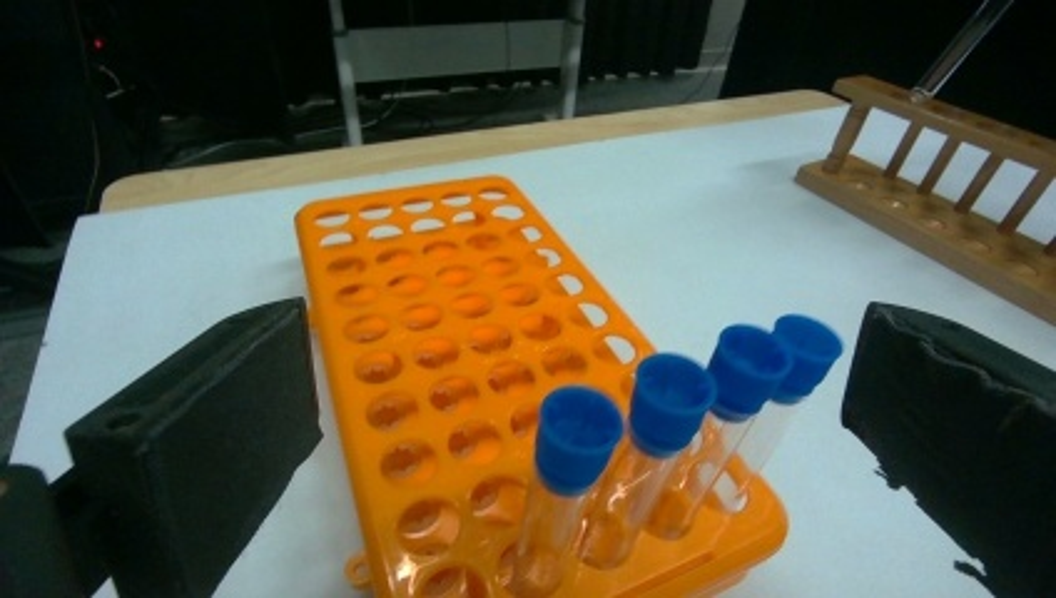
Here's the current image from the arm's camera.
> To end up at the wooden rack at (x=980, y=247), should the blue-capped test tube at (x=673, y=394) be nudged left or right?
right
> is the wooden rack at (x=980, y=247) left or right of the orange rack at (x=466, y=317) in this picture?
right
> To bring the blue cap at (x=581, y=419) to the wooden rack at (x=980, y=247), should the robot move it toward the left or the right side of the image?
right
> Is the blue cap at (x=581, y=419) over 2.8 cm across?
No
> Suppose the wooden rack at (x=980, y=247) doesn't move. Would the blue cap at (x=581, y=419) have to travel farther from the camera or closer to the camera to reach it?
farther
